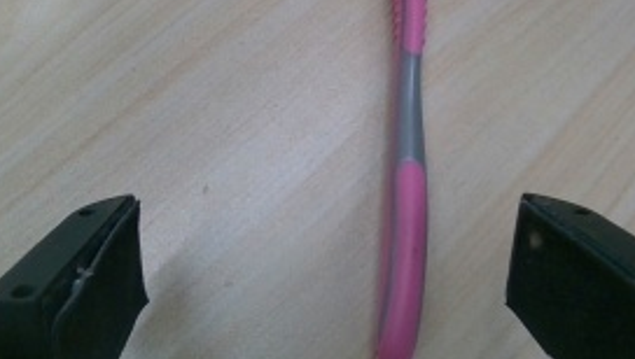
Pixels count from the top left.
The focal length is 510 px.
pixel of the toothbrush handle = [407, 201]
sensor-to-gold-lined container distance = Can't see any gold-lined container
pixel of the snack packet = Snack packet not found
measured distance the spot at pixel [5, 227] to the spot at pixel [150, 29] = 6.6 cm
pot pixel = No pot visible
distance camera to the spot at pixel [274, 26] = 14.6 cm
